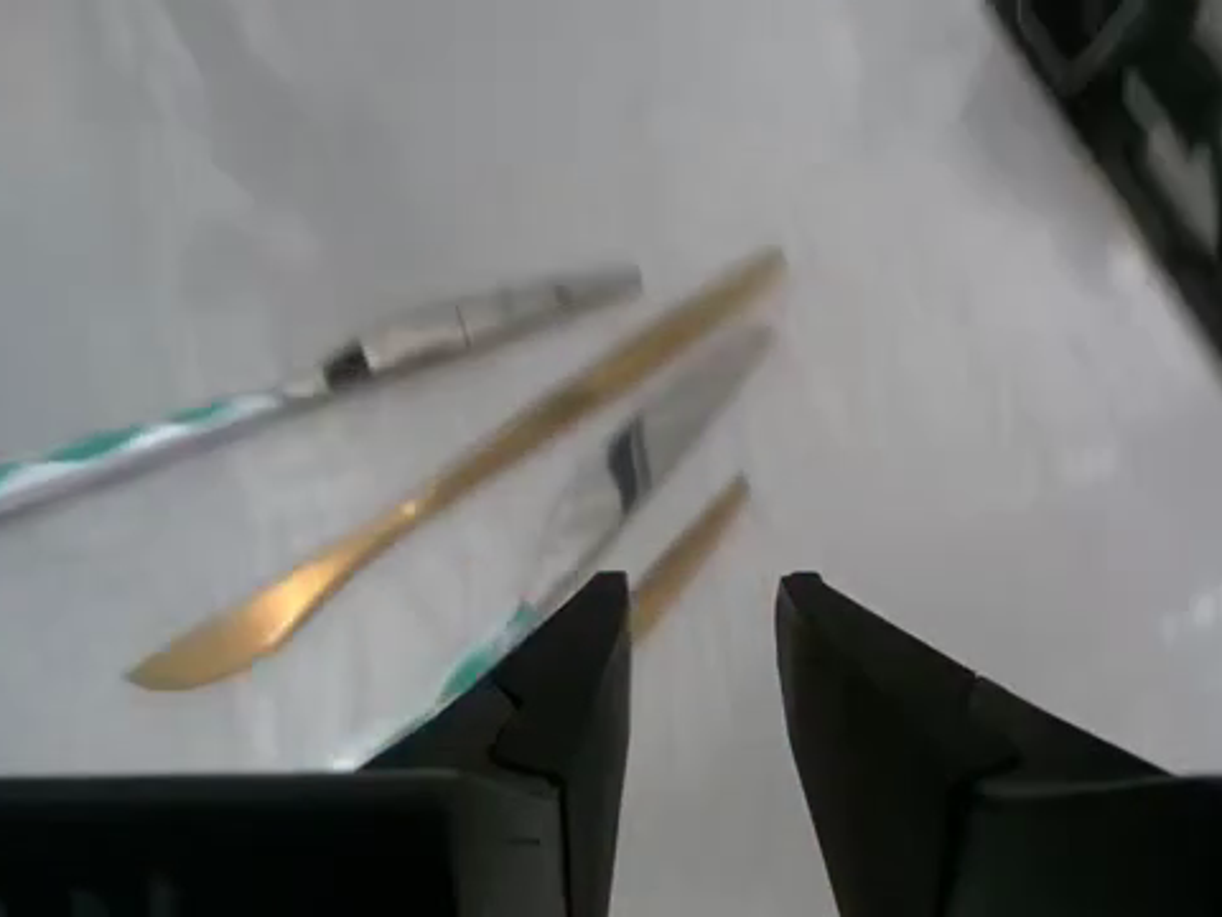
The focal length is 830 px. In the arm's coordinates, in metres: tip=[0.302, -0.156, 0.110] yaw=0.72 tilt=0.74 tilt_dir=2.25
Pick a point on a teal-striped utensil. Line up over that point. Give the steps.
Teal-striped utensil: pixel (187, 436)
Going straight down, the gripper lands at: (655, 703)
Gap right in the image ≈ -0.131 m
Gap up in the image ≈ 0.072 m
Image right, in the arm's axes = (cos(yaw), sin(yaw)) = (cos(0.72), sin(0.72)) = (0.752, 0.659)
Image up, in the arm's axes = (-sin(yaw), cos(yaw)) = (-0.659, 0.752)
Move = gap right × image right + gap up × image up = -0.131 × (0.752, 0.659) + 0.072 × (-0.659, 0.752) = (-0.146, -0.032) m
Goal = tip + move = (0.302, -0.156) + (-0.146, -0.032) = (0.156, -0.188) m
Length of the move = √((-0.146)² + (-0.032)²) = 0.149 m
Lined up before moving (within 0.02 m)? 0.149 ≥ 0.02, so no
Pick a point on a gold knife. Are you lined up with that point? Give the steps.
Gold knife: pixel (441, 490)
Going straight down, the gripper lands at: (655, 703)
Gap right in the image ≈ -0.058 m
Gap up in the image ≈ 0.058 m
Image right, in the arm's axes = (cos(yaw), sin(yaw)) = (cos(0.72), sin(0.72)) = (0.752, 0.659)
Image up, in the arm's axes = (-sin(yaw), cos(yaw)) = (-0.659, 0.752)
Move = gap right × image right + gap up × image up = -0.058 × (0.752, 0.659) + 0.058 × (-0.659, 0.752) = (-0.082, 0.005) m
Goal = tip + move = (0.302, -0.156) + (-0.082, 0.005) = (0.220, -0.151) m
Length of the move = √((-0.082)² + 0.005²) = 0.082 m
Lined up (within 0.02 m)? 0.082 ≥ 0.02, so no
